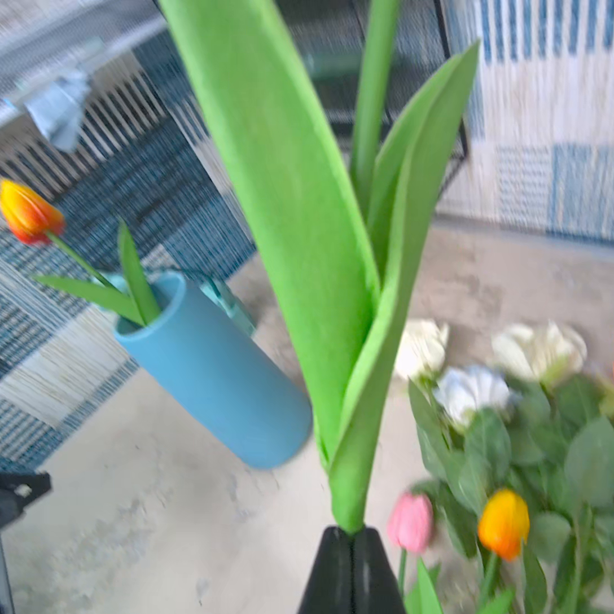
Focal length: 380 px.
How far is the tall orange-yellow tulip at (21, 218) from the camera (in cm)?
26.2
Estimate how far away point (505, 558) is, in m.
0.289
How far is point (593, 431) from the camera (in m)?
0.301
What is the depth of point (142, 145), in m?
0.614
